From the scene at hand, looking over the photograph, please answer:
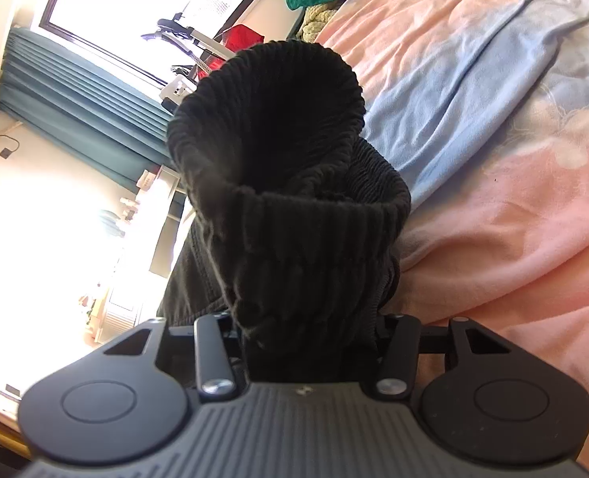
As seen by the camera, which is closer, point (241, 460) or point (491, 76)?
point (241, 460)

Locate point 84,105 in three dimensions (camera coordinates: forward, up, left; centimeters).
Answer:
(156.0, 92.8, 150.7)

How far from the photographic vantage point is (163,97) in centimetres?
101.6

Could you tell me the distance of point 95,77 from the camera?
1433 millimetres

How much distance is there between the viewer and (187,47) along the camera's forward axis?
1066 millimetres

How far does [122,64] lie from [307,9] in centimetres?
137.7

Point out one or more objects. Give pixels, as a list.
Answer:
- ribbed waistband (301, 239)

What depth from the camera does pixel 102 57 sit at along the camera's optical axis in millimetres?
1498

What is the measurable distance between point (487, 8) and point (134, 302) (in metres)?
1.590

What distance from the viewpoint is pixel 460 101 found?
22.0 cm

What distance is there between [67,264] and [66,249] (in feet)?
0.323

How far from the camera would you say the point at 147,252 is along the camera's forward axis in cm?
149.4

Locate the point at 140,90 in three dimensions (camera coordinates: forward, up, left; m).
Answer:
(1.585, 0.965, 1.021)

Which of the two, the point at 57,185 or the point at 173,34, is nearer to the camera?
the point at 173,34

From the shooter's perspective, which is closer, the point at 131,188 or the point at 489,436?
the point at 489,436

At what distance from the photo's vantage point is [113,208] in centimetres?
190.2

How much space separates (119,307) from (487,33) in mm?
1542

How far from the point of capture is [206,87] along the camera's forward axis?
0.081 m
